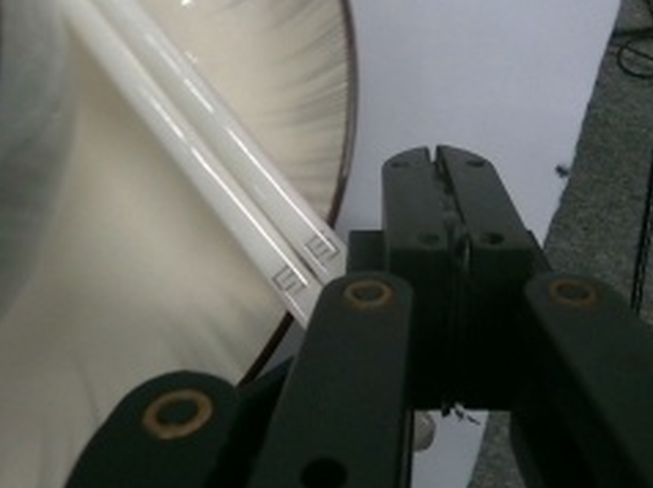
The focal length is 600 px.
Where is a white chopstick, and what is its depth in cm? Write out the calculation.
Position in the image: (281, 231)
Edge pixels: (119, 90), (174, 48)
Size in the image = sqrt((174 - 119)^2 + (90 - 48)^2) = 69 px
Physical size ≈ 1.1 cm
Distance = focal length * physical size / size in the image = 600 * 1.1 / 69 = 9.6 cm
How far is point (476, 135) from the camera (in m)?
0.151
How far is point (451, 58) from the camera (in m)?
0.154
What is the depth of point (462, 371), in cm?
8.0
